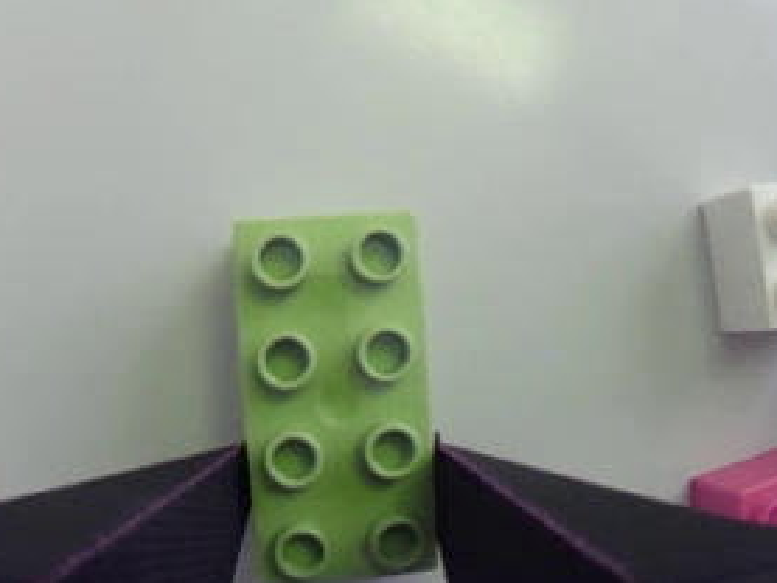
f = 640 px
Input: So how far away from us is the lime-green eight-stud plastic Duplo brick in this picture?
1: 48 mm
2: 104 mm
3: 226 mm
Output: 2
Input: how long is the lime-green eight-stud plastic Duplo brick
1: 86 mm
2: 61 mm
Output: 2
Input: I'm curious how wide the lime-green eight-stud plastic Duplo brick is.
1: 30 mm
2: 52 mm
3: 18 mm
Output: 1
